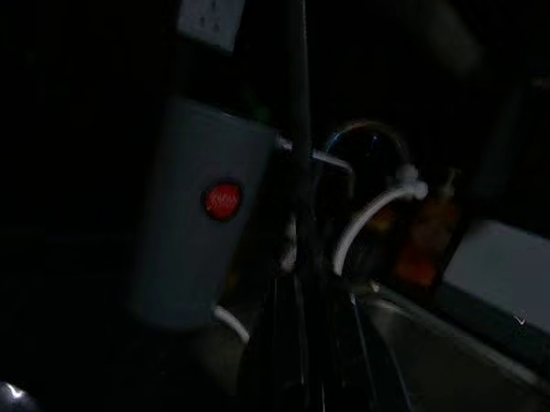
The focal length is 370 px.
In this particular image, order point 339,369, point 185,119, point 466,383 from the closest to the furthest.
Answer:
1. point 339,369
2. point 185,119
3. point 466,383

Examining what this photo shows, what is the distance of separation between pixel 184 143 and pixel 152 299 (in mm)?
178

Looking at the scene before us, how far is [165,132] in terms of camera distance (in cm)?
38.6

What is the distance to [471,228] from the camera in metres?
0.95

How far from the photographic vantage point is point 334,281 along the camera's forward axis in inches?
3.70

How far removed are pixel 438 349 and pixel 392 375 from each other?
0.75m

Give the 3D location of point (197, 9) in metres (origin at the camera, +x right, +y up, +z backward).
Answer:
(-0.094, 0.239, -0.448)

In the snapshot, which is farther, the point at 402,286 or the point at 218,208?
the point at 402,286

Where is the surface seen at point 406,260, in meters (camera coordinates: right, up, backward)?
(0.304, -0.127, -0.854)

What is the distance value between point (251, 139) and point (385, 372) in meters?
0.34

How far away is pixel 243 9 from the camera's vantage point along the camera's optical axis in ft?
1.59

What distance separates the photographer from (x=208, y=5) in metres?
0.45

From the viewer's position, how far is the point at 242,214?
0.42m

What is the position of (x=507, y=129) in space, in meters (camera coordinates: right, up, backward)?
(0.590, 0.195, -0.924)

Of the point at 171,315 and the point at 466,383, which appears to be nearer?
the point at 171,315

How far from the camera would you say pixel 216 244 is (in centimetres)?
41.6

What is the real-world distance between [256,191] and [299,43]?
1.064ft

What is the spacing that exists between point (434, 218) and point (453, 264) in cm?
21.5

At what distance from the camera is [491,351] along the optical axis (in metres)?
0.69

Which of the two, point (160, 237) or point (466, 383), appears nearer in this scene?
point (160, 237)

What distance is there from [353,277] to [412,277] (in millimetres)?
154

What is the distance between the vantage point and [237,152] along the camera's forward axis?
0.39 m

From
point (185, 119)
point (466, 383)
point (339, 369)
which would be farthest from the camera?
point (466, 383)
